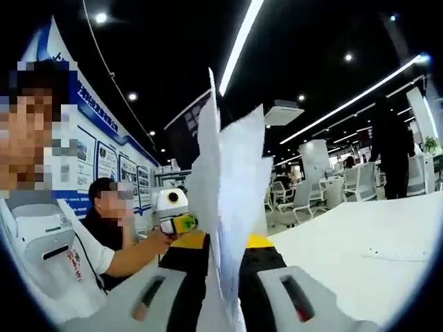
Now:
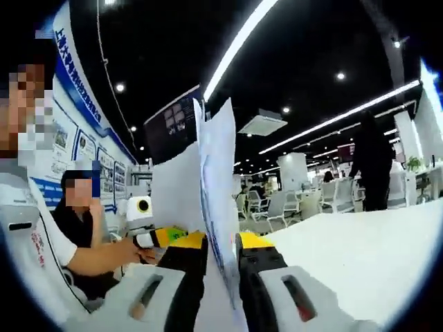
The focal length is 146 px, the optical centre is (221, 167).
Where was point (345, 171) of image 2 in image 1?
[365, 156]
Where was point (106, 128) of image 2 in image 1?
[125, 136]
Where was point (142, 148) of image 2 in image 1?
[163, 150]
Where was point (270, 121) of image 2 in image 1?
[287, 110]
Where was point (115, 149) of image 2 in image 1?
[136, 154]
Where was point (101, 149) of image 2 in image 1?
[122, 156]
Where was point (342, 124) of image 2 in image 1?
[357, 107]
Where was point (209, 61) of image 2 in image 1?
[218, 58]
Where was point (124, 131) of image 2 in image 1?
[143, 136]
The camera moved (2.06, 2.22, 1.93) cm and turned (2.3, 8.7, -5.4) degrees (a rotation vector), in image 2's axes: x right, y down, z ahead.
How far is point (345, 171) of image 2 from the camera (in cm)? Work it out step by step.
In image 1: (365, 156)
Lens distortion: too large to triangulate
Depth ≈ 209.8 cm
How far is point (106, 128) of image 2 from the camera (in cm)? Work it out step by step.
In image 1: (125, 136)
Lens distortion: too large to triangulate
Depth ≈ 228.4 cm
